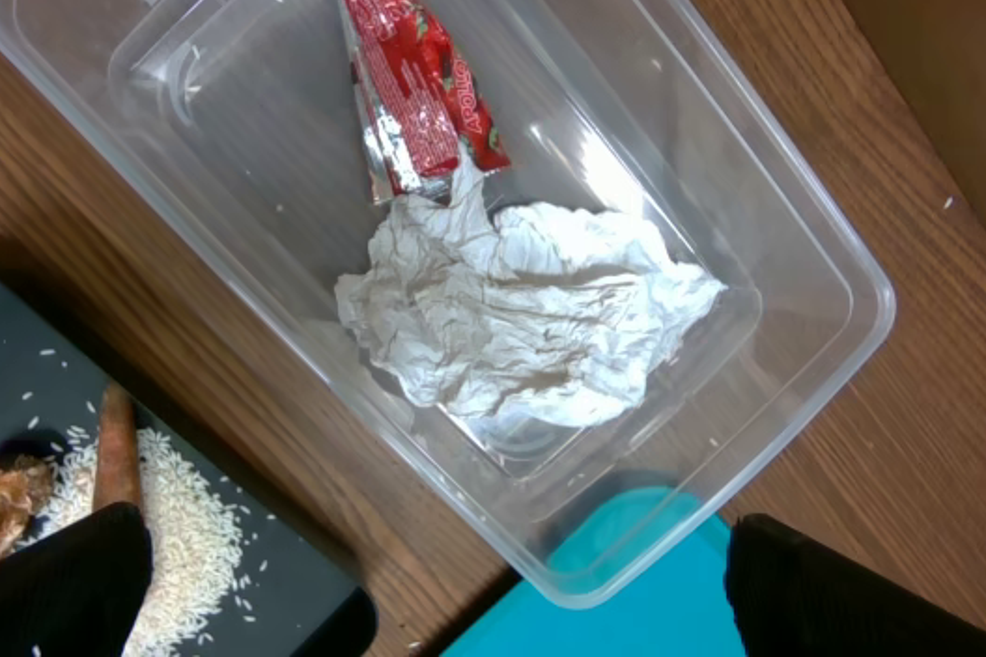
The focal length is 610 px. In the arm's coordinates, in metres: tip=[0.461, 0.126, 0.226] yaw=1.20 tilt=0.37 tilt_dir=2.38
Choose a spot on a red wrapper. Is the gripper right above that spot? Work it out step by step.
Red wrapper: pixel (424, 112)
Going straight down, the gripper lands at: (380, 351)
Offset right in the picture ≈ 0.019 m
Offset up in the picture ≈ 0.107 m
Picture right, in the arm's axes = (cos(yaw), sin(yaw)) = (cos(1.20), sin(1.20)) = (0.362, 0.932)
Picture up, in the arm's axes = (-sin(yaw), cos(yaw)) = (-0.932, 0.362)
Move = offset right × picture right + offset up × picture up = 0.019 × (0.362, 0.932) + 0.107 × (-0.932, 0.362) = (-0.093, 0.056) m
New position = tip + move = (0.461, 0.126) + (-0.093, 0.056) = (0.368, 0.182) m
Length of the move = √((-0.093)² + 0.056²) = 0.109 m
Lined up (within 0.02 m)? 0.109 ≥ 0.02, so no
